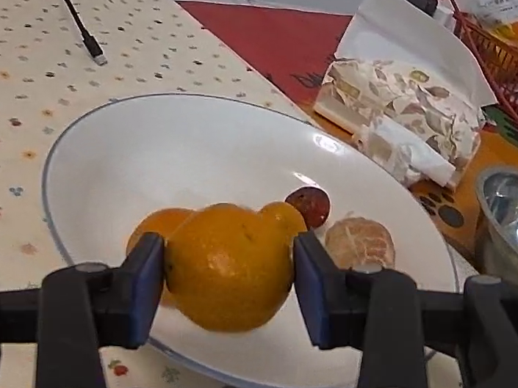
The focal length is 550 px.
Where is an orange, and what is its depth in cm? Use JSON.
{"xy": [229, 268], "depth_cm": 13.5}
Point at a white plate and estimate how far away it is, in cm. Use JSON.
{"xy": [127, 159], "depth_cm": 28.8}
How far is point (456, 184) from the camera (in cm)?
40.1
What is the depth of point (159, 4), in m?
0.580
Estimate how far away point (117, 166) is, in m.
0.280
